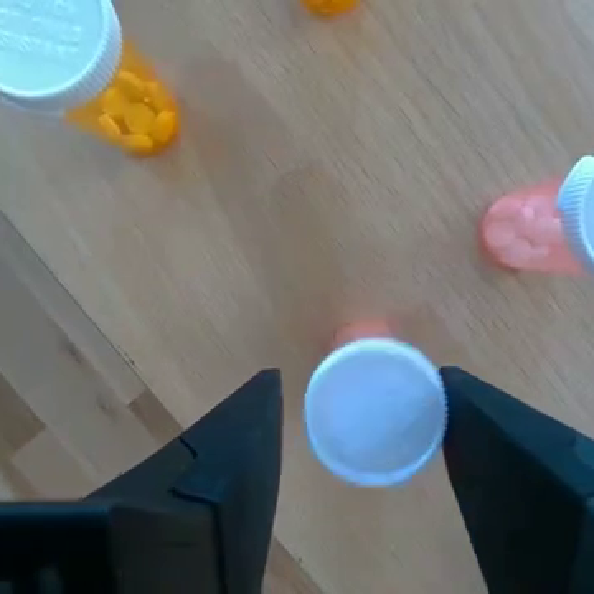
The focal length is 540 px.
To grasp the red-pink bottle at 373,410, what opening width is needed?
I'd estimate 0.026 m.
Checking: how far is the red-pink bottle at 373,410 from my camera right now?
0.096 m, roughly.
